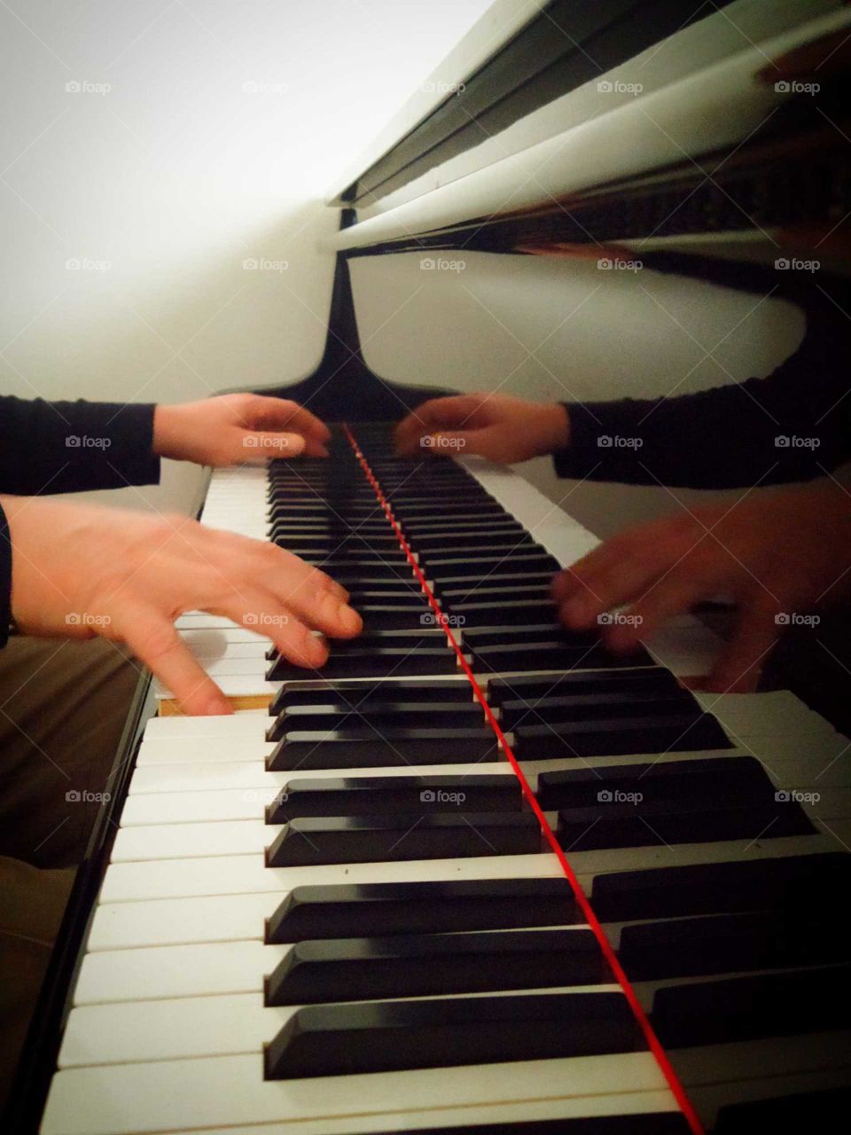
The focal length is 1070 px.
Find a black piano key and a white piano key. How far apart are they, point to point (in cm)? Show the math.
Black piano key: at (446, 1033), depth: about 27.0 cm
White piano key: at (195, 1028), depth: about 27.7 cm
Gap in the image plane: about 6.5 cm
Depth gap = 27.7 - 27.0 = 0.7 cm
Distance = sqrt(gap in the image plane^2 + depth gap^2) = sqrt(6.5^2 + 0.7^2) = 6.5 cm
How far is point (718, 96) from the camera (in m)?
0.244
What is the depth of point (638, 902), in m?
0.287
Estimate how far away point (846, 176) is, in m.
0.235
